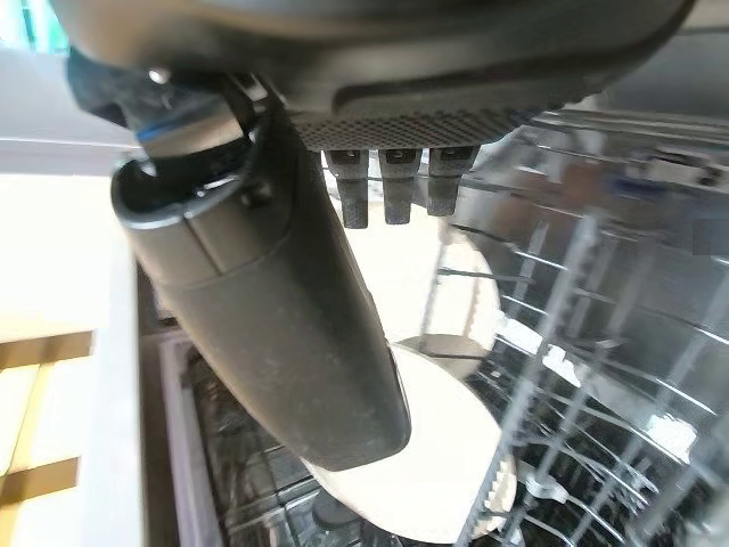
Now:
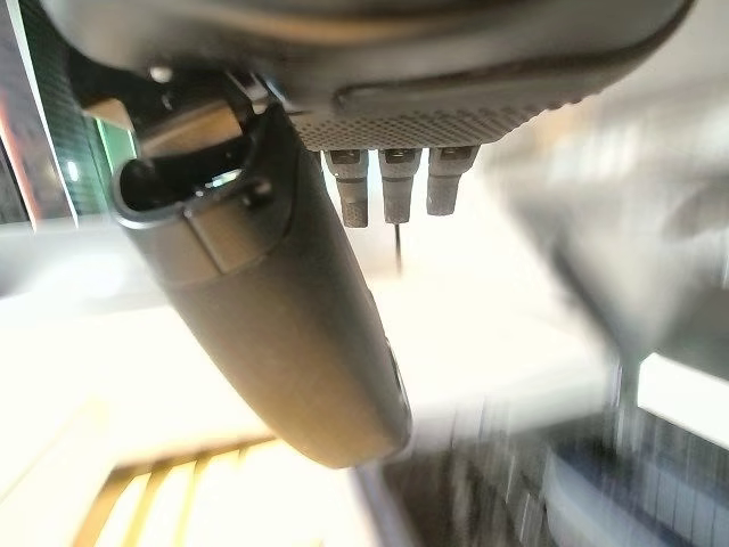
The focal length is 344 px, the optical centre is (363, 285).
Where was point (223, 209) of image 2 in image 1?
on the gripper
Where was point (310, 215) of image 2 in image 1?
on the gripper
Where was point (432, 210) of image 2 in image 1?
on the gripper
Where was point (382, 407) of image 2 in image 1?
on the gripper
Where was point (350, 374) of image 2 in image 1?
on the gripper
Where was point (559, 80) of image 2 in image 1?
on the gripper
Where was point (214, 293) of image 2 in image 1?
on the gripper
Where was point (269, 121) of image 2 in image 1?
on the gripper
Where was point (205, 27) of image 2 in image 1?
on the gripper
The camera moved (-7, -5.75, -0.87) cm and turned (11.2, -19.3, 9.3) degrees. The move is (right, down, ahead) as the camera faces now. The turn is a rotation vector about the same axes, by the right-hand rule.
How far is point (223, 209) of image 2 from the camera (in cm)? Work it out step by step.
Match in image 1: it moves with the camera, so can't triangulate
Depth ~ 4.8 cm
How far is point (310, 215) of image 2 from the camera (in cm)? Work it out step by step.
Match in image 1: it moves with the camera, so can't triangulate
Depth ~ 5.8 cm
